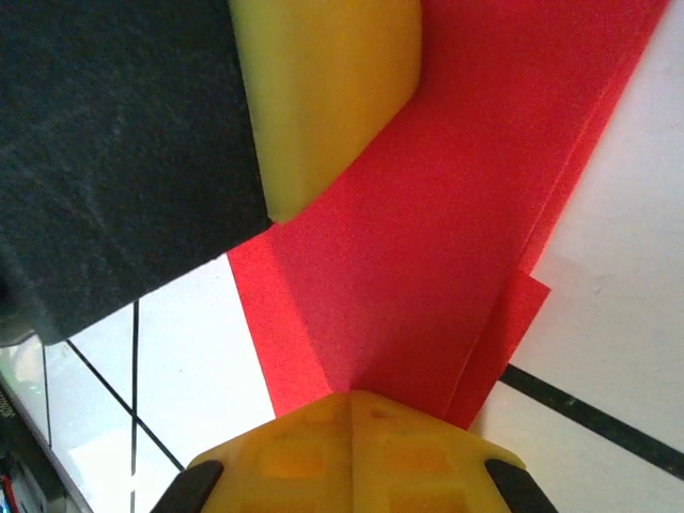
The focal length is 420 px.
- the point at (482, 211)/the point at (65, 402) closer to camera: point at (482, 211)
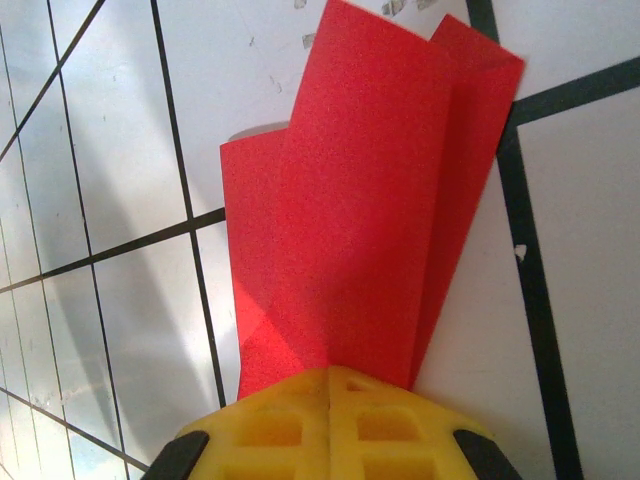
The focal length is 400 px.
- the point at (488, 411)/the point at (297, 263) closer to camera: point at (488, 411)
